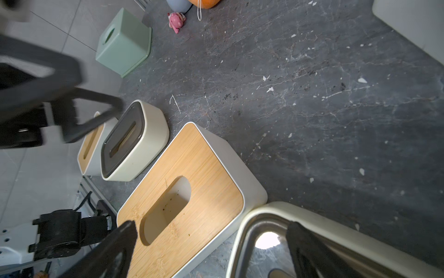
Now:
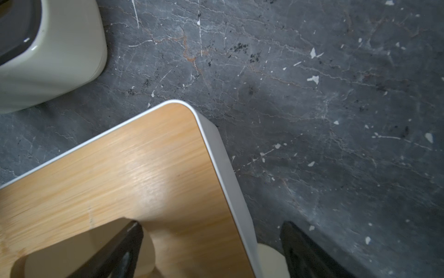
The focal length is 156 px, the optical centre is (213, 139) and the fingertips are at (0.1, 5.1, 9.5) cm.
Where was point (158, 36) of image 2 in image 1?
[189, 112]
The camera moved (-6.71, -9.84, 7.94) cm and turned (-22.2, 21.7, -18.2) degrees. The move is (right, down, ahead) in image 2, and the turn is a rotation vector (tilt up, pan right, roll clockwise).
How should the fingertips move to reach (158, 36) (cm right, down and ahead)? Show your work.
Match in image 1: (189, 112)
Lens distortion: small, but non-square pixels can throw off triangulation
Depth ~ 18.6 cm
Right of the camera ~ -6.6 cm
Down from the camera ~ -11.4 cm
From the fingertips = (right, down, depth) - fingertips = (-6.6, -11.4, 18.6) - (0.1, 5.1, 9.5) = (-6.7, -16.5, 9.1) cm
Would closing now pinch that exact spot? no
